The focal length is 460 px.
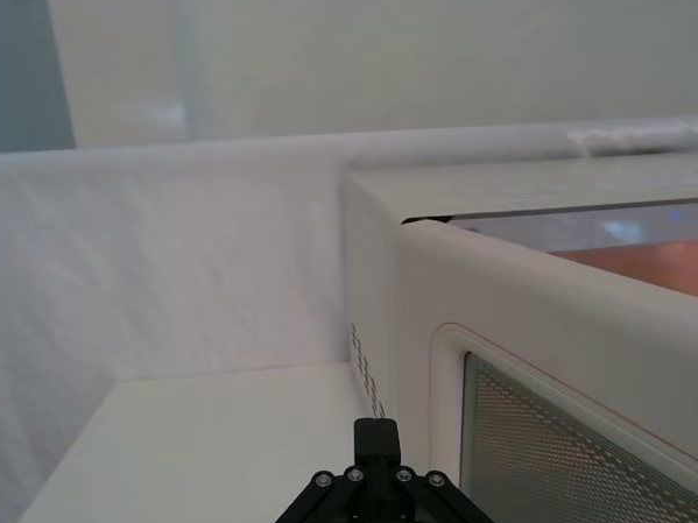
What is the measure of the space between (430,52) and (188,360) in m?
0.52

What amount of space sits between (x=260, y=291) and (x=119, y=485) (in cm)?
25.4

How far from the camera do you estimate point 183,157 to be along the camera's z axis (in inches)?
20.34

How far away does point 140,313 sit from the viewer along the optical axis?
571 millimetres

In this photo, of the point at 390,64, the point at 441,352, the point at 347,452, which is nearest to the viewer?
the point at 441,352

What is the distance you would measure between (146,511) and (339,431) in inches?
7.71

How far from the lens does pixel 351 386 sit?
57.3cm

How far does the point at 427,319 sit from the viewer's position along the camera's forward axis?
9.88 inches

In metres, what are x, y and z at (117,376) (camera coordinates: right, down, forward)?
(-0.301, 0.150, 0.594)

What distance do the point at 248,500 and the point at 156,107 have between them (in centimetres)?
49.2

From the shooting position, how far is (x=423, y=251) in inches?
9.63

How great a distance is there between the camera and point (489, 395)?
0.22 m

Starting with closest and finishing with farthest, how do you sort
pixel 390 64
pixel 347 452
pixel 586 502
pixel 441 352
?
1. pixel 586 502
2. pixel 441 352
3. pixel 347 452
4. pixel 390 64

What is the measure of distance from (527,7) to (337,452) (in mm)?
620

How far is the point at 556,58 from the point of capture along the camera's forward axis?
0.66 meters

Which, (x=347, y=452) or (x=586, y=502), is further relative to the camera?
(x=347, y=452)

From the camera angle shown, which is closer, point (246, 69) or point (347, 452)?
point (347, 452)

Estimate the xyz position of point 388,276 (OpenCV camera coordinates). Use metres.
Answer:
(0.026, 0.010, 0.305)

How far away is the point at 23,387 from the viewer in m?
0.58

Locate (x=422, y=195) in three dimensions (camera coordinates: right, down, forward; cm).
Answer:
(5.1, -4.6, 32.5)

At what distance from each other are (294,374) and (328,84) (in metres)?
0.39

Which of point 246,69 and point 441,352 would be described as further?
point 246,69

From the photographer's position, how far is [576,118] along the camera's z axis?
0.69 metres
